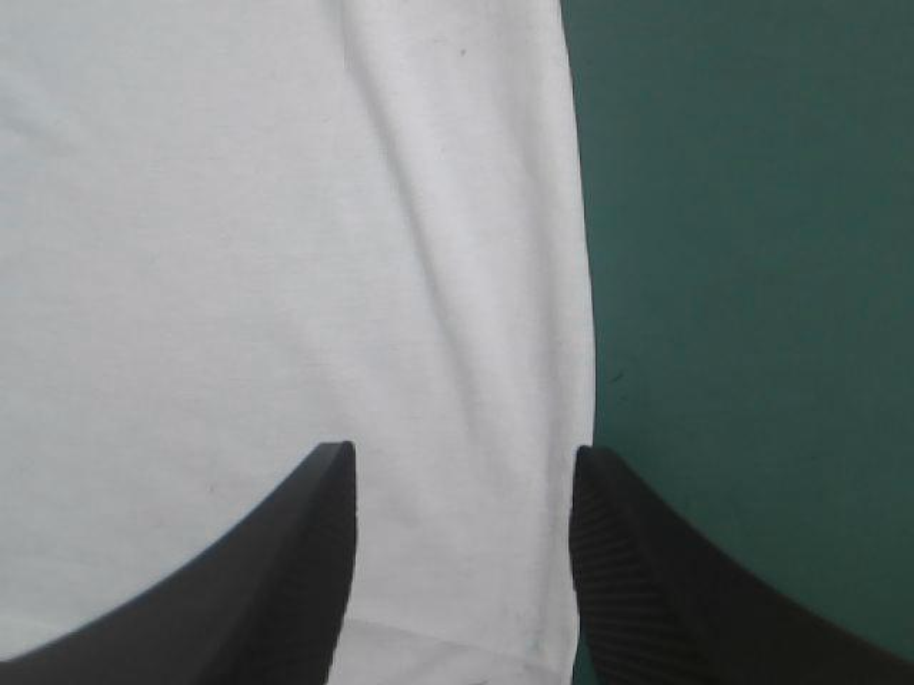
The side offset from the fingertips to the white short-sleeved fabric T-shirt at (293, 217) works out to 86 mm to the left.
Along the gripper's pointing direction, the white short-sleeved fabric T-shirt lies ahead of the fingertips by 255 mm.
